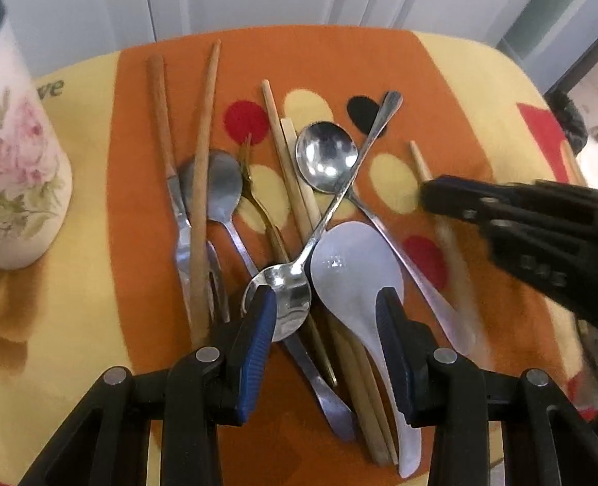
viewer distance to the spot at x=219, y=378 - 8 centimeters
distant one of the spot at x=244, y=245, the spot at x=198, y=463 - the spot at x=244, y=245
farther one between the spot at x=233, y=459 and the spot at x=174, y=177 - the spot at x=174, y=177
the spot at x=270, y=409 observed depth - 14 centimeters
the spot at x=270, y=409 ↔ the spot at x=339, y=477 distance - 5 centimeters
